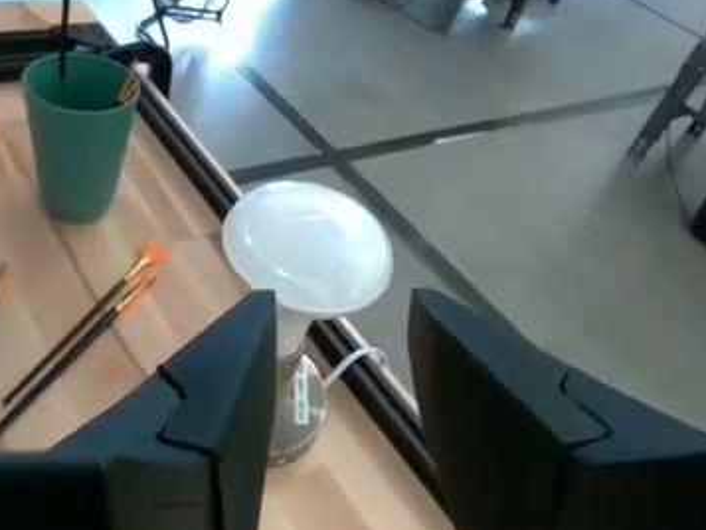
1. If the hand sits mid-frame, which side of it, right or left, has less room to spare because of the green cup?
Left
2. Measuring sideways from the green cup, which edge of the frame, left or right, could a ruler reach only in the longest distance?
Right
